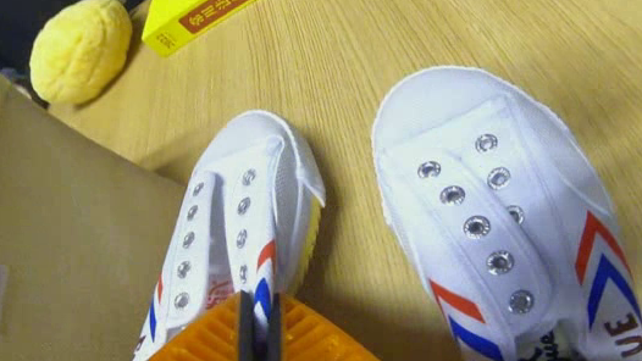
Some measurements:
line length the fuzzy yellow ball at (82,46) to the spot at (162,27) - 5.4 inches
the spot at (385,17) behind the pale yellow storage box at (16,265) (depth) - 5.0 inches
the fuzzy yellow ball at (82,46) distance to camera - 17.1 inches
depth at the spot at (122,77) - 18.7 inches
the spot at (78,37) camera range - 16.9 inches
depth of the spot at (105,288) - 7.8 inches
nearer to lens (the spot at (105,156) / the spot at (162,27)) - the spot at (105,156)
